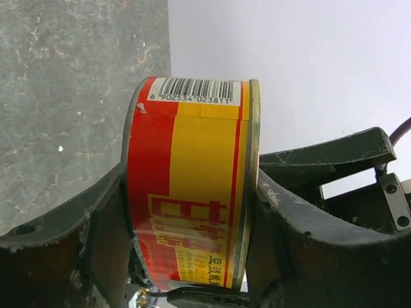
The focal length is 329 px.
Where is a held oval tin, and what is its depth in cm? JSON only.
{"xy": [194, 182], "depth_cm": 10.2}
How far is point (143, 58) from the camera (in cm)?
60.5
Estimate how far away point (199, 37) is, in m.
0.81
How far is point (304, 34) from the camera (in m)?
0.76
